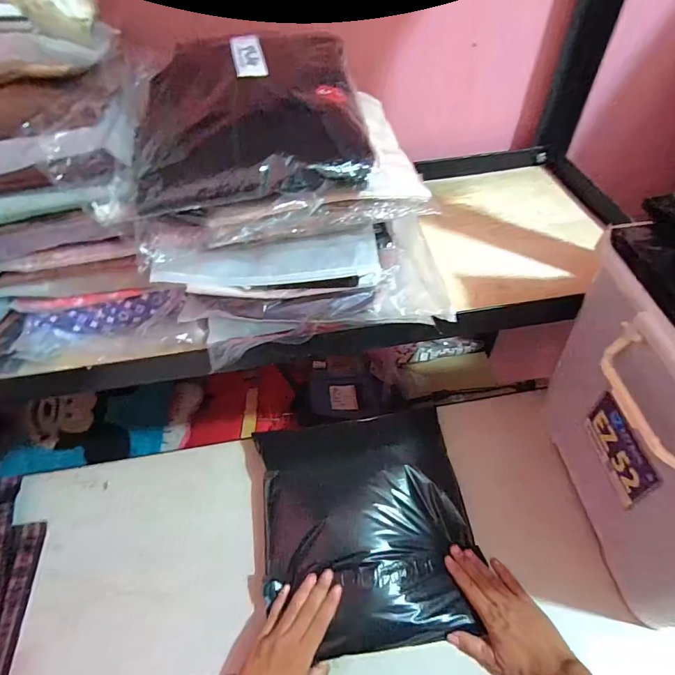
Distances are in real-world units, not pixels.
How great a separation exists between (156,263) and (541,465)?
575 mm

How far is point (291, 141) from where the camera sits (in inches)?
15.32

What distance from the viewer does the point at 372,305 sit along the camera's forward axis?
1.713ft

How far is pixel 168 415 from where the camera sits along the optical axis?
3.579ft

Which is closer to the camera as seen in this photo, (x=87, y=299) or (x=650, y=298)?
(x=650, y=298)

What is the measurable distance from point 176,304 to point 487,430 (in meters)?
0.492

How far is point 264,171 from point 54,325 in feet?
1.239

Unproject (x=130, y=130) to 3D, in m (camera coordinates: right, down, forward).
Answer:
(-0.223, -0.223, 0.439)

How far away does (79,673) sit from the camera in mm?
482

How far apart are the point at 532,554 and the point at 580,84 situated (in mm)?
729

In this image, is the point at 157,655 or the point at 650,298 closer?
the point at 650,298

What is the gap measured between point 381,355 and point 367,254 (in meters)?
0.766

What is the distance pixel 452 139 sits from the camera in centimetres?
77.9

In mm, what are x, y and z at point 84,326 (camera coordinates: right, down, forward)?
(-343, -15, 554)

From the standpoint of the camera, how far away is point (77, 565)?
1.809 feet

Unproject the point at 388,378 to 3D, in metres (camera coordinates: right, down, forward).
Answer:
(0.151, 0.122, 1.200)

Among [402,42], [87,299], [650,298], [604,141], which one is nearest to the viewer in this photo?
[650,298]

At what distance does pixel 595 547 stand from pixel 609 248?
0.378m

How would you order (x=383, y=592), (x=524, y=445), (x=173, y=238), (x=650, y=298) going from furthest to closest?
(x=524, y=445) > (x=383, y=592) > (x=173, y=238) > (x=650, y=298)

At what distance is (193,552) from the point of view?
57.9 cm

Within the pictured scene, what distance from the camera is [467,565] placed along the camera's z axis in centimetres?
51.3

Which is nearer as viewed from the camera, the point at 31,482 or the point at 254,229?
the point at 254,229

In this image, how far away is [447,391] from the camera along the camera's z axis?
1.157 metres
